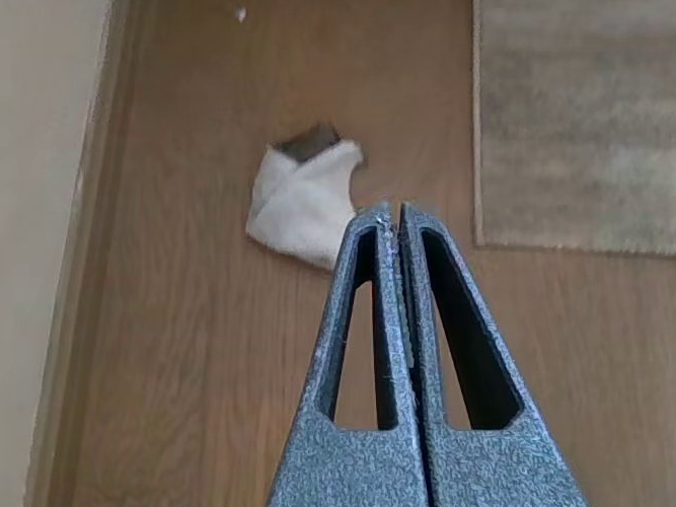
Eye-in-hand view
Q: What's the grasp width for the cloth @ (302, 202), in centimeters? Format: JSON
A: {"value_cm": 10.6}
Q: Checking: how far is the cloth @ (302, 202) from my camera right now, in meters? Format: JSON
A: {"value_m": 0.690}
